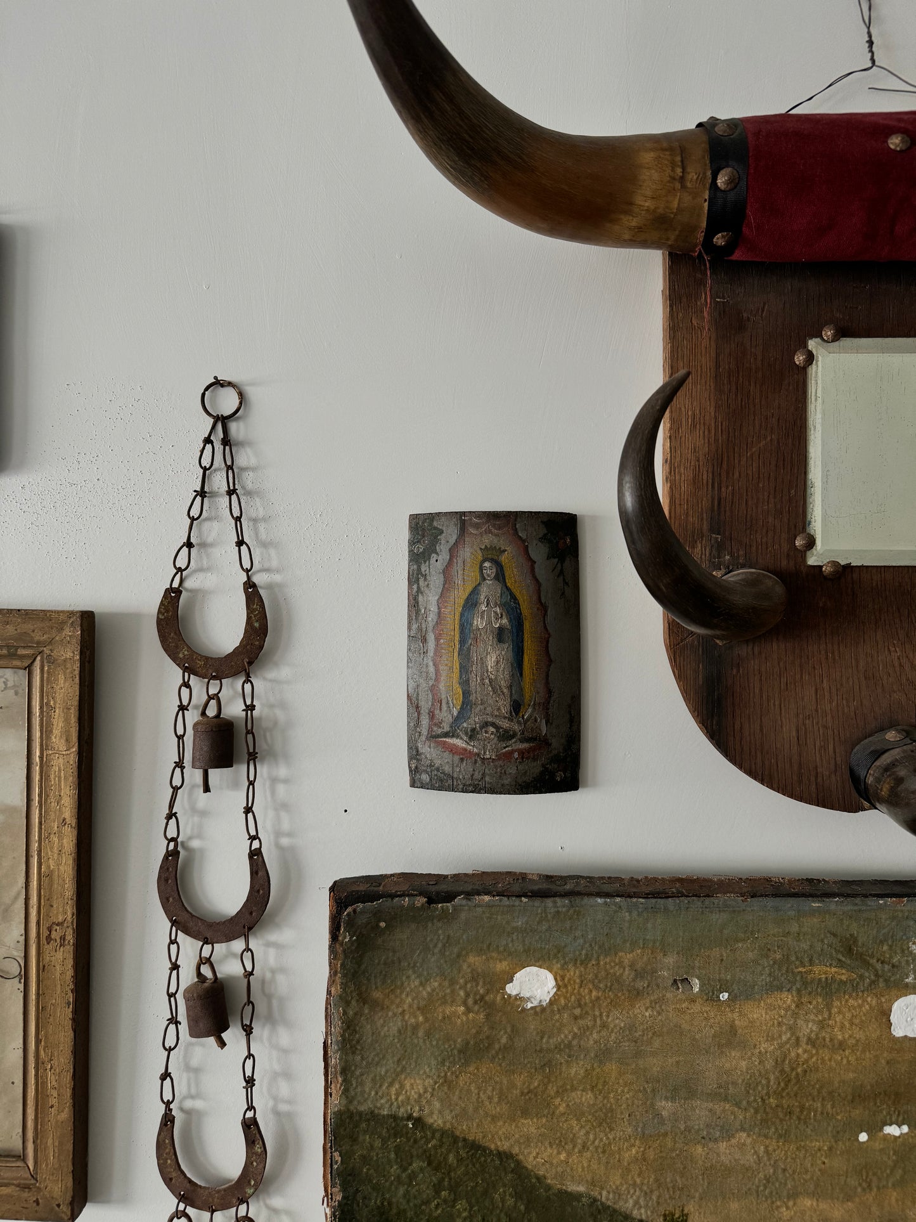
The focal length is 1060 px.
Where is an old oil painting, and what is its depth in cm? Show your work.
Pixel: (495, 652)
Opposite edges: (492, 512), (495, 791)
Span in pixels = √((495 - 492)² + (791 - 512)²) = 279 px
True span ≈ 30.6 cm
Distance from the camera = focal length × true span / span in pixels = 1060 × 30.6 / 279 = 116.3 cm
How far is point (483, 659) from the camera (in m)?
1.154
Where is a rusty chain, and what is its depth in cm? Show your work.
Pixel: (177, 782)
Opposite edges: (189, 1216), (214, 379)
Span in pixels = √((214 - 189)² + (1216 - 379)²) = 837 px
True span ≈ 96.0 cm
Distance from the camera = focal length × true span / span in pixels = 1060 × 96.0 / 837 = 121.6 cm
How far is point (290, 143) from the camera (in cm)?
120.4
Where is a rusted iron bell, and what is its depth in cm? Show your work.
Pixel: (212, 741)
Opposite edges: (208, 792), (215, 695)
Span in pixels = √((215 - 208)² + (792 - 695)²) = 97 px
True span ≈ 10.7 cm
Distance from the camera = focal length × true span / span in pixels = 1060 × 10.7 / 97 = 116.9 cm
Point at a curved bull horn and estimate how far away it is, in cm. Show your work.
Pixel: (668, 553)
Opposite edges: (627, 436), (736, 639)
Span in pixels = √((736 - 627)² + (639 - 436)²) = 230 px
True span ≈ 21.2 cm
Distance from the camera = focal length × true span / span in pixels = 1060 × 21.2 / 230 = 97.7 cm
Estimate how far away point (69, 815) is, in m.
1.184
